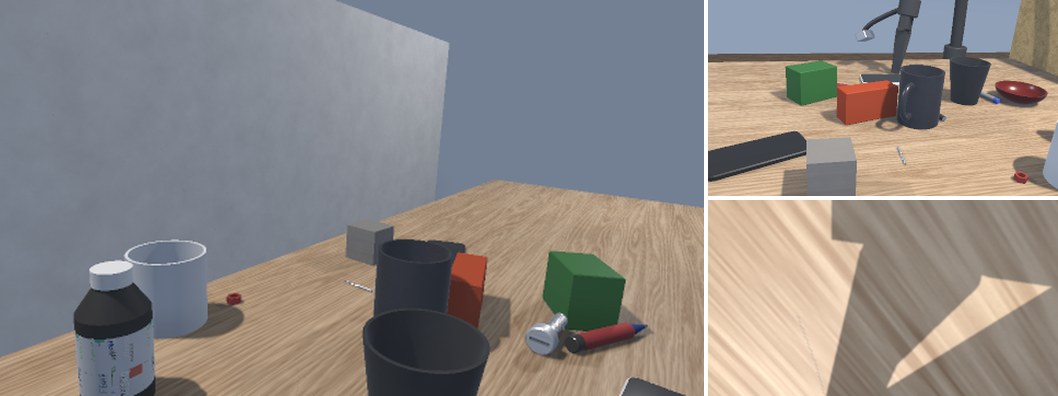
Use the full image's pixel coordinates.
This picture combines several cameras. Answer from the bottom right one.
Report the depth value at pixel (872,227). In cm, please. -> 8.4 centimetres
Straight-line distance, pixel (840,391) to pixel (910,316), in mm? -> 27 millimetres
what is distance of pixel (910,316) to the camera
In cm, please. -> 9.3 centimetres
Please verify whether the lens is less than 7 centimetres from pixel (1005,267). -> no
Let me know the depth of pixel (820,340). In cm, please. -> 9.7 centimetres
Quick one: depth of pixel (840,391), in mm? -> 104 millimetres
